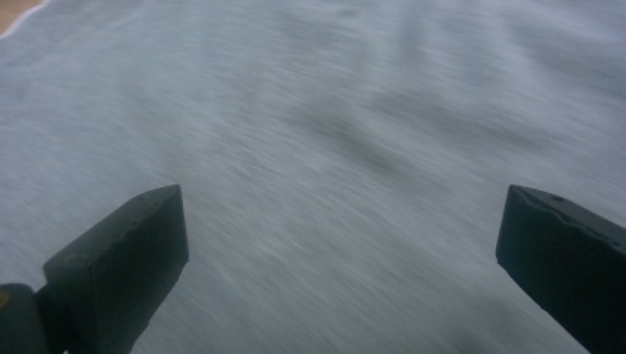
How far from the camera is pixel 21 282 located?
145mm

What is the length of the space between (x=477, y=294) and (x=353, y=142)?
3.36 inches

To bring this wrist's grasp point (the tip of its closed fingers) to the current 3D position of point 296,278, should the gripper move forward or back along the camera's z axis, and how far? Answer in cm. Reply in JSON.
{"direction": "forward", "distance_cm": 2.3}

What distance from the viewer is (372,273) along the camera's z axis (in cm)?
13.4

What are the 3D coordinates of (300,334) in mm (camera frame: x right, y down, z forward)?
(-5, 63, 127)

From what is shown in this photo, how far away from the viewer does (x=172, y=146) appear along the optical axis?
0.551 feet

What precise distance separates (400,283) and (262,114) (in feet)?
0.355

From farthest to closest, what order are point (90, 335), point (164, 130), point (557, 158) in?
point (164, 130)
point (557, 158)
point (90, 335)

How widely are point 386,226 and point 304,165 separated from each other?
1.88 inches

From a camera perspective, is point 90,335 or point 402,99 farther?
point 402,99

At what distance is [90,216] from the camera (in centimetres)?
15.5

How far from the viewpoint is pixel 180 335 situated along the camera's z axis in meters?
0.130

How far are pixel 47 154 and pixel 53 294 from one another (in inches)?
6.25

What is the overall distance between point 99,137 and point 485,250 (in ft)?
0.656

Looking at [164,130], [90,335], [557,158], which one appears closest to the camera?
[90,335]

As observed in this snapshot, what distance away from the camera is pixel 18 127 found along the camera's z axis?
18.2cm

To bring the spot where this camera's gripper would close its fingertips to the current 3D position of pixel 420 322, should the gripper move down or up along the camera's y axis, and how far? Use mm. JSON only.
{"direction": "down", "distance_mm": 51}

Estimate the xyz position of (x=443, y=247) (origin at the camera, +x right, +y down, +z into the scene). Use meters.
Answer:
(0.056, 0.030, 0.136)

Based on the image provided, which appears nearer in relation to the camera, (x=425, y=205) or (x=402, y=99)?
(x=425, y=205)

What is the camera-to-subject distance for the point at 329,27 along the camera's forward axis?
195mm

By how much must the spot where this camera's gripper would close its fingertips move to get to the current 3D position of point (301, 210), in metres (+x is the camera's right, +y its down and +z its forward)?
(-0.014, 0.009, 0.036)

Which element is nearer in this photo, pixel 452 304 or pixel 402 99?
pixel 452 304

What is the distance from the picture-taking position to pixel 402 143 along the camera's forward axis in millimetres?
158

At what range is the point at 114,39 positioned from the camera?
0.207 m

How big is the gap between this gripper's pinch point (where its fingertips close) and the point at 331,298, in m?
0.048

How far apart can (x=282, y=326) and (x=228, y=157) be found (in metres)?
0.084

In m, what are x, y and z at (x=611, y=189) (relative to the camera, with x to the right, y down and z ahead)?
(0.132, 0.006, 0.141)
